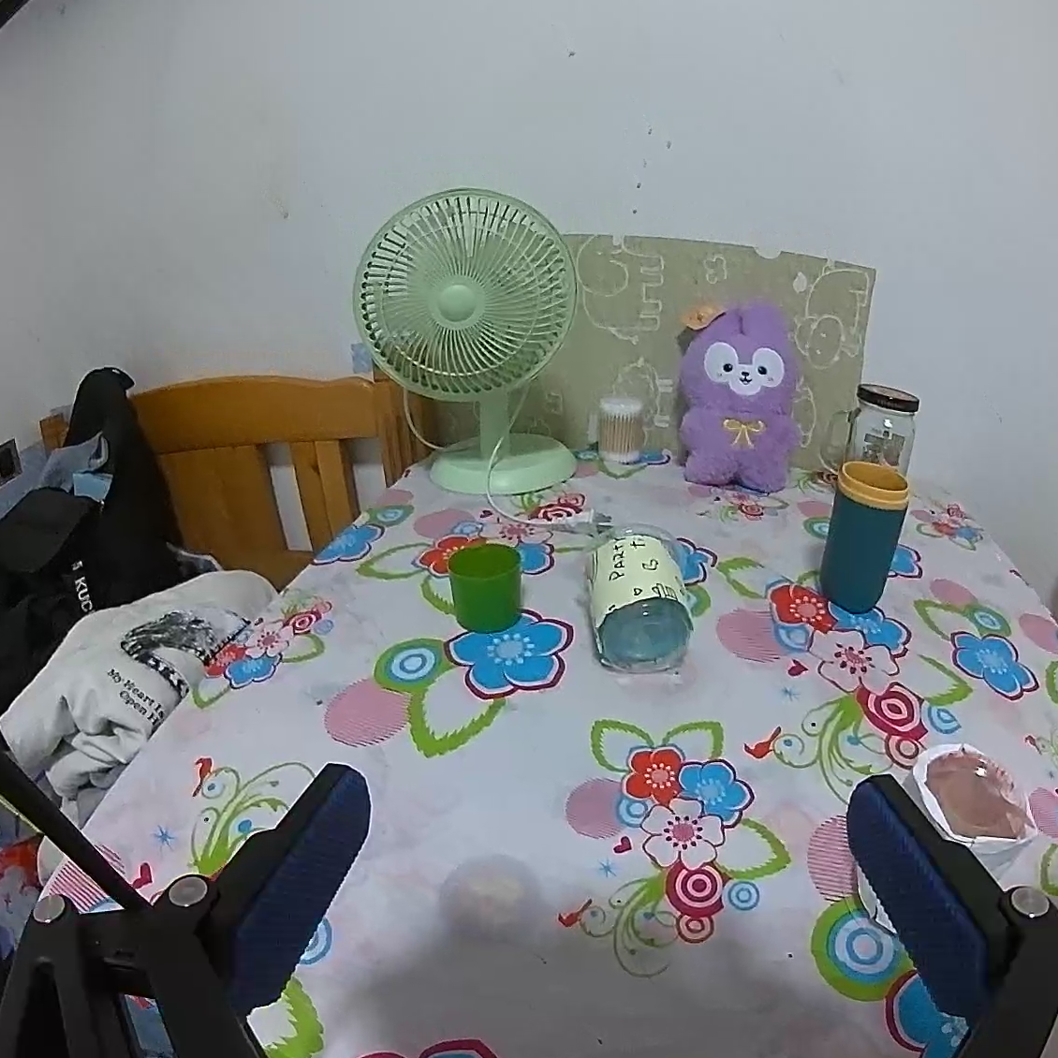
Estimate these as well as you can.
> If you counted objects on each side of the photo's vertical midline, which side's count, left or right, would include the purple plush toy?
right
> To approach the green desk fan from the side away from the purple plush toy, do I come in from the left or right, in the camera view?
left
